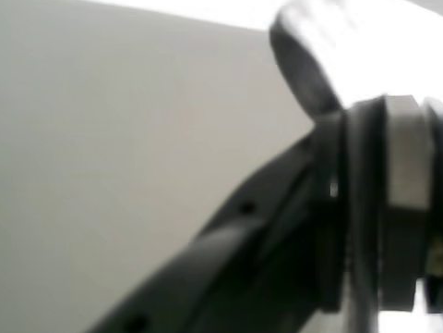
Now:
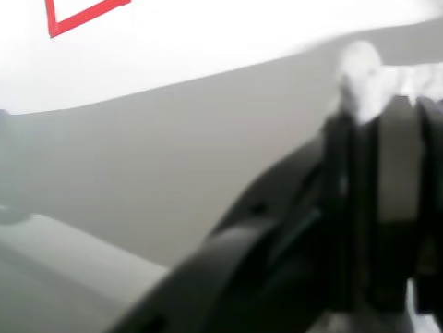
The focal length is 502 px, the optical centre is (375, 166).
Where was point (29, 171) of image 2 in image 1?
out of view
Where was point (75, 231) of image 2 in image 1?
out of view
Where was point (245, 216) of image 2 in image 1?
on the gripper
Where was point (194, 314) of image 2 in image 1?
on the gripper
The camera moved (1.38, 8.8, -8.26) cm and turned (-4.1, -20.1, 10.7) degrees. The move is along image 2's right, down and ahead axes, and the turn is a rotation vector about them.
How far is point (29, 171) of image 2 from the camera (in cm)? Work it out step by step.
In image 1: out of view, so can't triangulate
Estimated depth ≈ 37.0 cm
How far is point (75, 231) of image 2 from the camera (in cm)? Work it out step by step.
In image 1: out of view, so can't triangulate
Estimated depth ≈ 34.5 cm
